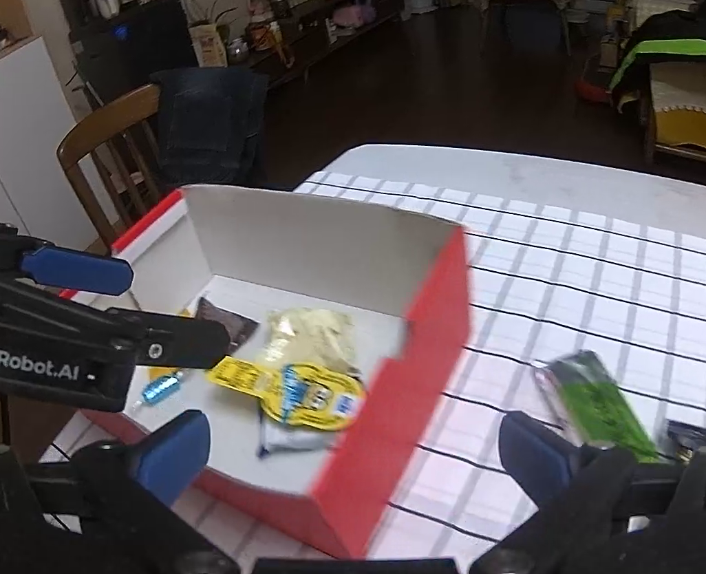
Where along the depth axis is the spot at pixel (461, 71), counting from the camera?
about 9.2 ft
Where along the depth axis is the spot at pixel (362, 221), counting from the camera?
about 1.2 ft
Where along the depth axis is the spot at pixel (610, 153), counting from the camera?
about 6.2 ft
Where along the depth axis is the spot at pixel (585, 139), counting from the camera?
about 6.6 ft
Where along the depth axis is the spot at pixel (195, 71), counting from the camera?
about 3.7 ft
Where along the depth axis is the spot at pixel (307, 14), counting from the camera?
about 9.6 ft
